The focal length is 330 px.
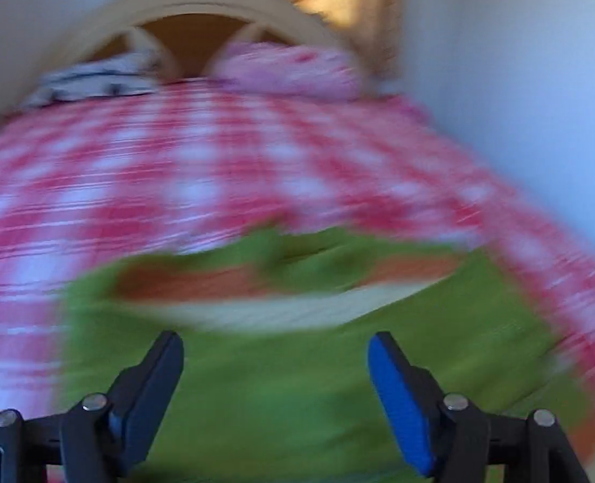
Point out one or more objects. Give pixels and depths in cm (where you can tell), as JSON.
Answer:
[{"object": "sweater", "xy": [283, 394], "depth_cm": 19.5}, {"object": "white wall", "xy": [553, 72]}]

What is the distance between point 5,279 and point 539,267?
28.35 inches

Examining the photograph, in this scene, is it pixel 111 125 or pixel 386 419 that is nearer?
pixel 386 419

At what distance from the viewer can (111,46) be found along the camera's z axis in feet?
4.02

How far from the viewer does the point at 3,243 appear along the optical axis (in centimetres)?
28.8

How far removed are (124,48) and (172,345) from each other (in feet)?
5.66

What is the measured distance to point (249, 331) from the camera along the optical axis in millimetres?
257

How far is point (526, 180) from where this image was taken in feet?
4.71

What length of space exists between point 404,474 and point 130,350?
0.692 feet

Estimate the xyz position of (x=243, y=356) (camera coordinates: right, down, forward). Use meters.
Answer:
(-0.039, 0.086, 0.232)

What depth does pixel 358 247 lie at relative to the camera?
369mm

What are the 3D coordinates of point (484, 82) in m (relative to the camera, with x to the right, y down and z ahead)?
(1.155, -0.966, 1.595)

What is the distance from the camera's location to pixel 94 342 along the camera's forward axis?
21.1 centimetres

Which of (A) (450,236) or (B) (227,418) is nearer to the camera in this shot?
(B) (227,418)

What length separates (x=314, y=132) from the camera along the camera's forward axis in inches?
31.51

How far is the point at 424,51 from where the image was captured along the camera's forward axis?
1.70m

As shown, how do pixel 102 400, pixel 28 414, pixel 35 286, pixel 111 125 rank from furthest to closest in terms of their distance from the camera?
pixel 111 125
pixel 35 286
pixel 28 414
pixel 102 400

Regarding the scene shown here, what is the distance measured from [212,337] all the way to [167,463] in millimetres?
112
